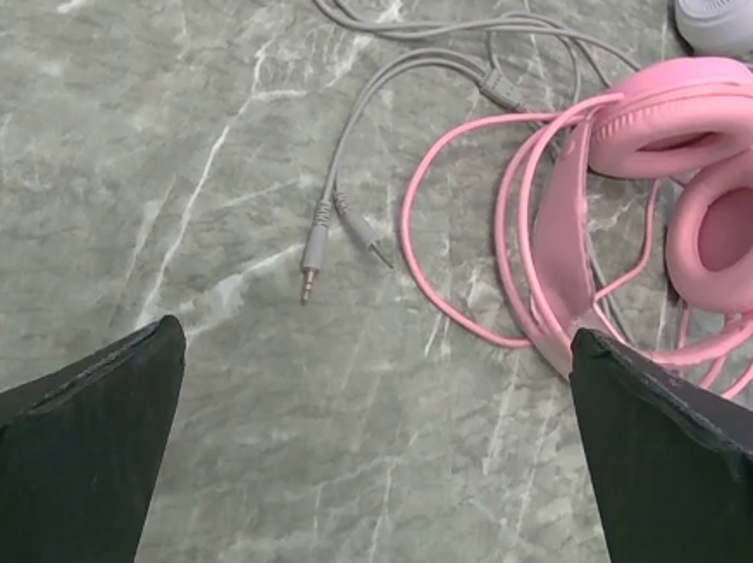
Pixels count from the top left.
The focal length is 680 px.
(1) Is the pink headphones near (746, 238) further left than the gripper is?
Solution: No
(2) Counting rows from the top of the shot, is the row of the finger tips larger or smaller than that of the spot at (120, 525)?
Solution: Smaller
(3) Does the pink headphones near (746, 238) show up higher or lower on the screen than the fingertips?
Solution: Higher
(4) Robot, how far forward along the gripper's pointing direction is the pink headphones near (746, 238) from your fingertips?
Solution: 19.4cm
